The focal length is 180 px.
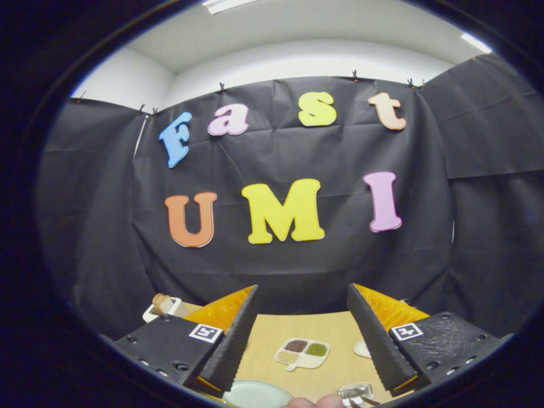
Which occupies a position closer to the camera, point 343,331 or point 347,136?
point 343,331

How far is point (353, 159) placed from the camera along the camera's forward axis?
0.736 metres

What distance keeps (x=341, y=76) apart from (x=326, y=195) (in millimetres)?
847

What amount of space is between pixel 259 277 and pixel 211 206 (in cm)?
43.9

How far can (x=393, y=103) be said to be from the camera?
68.4cm

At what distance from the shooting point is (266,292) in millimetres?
769

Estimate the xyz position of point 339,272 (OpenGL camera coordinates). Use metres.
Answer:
(0.286, -0.350, -0.716)

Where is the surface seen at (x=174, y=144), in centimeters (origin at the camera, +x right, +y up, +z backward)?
(-60.6, 40.3, -92.8)

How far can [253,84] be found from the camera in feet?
2.806

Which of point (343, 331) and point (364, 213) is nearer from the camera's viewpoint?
point (343, 331)

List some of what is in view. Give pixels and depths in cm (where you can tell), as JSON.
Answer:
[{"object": "shiny wire cutlery holder", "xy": [356, 392]}, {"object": "light wooden table", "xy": [338, 331], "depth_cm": 47.1}, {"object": "pale green round plate", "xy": [256, 395]}, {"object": "white divided dish", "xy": [302, 354]}]

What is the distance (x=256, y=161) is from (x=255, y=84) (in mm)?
588

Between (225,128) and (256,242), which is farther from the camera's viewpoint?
(225,128)

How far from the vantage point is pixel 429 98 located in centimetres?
55.4

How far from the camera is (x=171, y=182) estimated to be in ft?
2.971

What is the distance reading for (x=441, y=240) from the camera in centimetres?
59.2

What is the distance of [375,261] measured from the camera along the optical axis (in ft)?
2.279

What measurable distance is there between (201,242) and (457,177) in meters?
1.323
